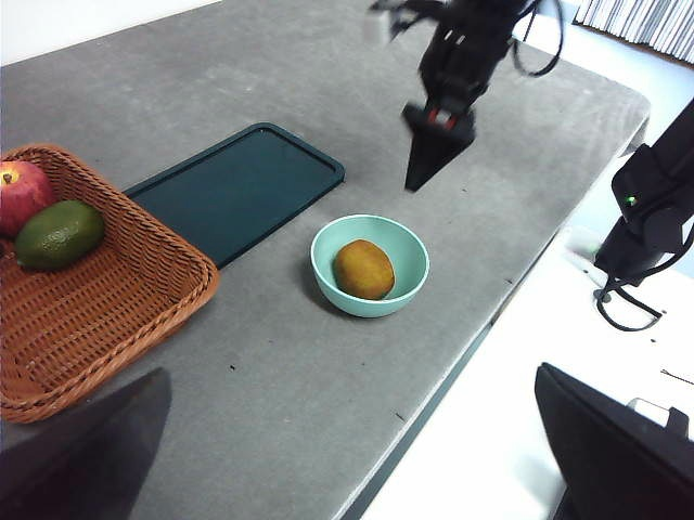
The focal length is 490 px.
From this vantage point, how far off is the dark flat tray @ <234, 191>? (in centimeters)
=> 61.0 centimeters.
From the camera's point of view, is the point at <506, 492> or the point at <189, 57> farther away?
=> The point at <189, 57>.
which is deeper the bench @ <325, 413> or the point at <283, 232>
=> The point at <283, 232>.
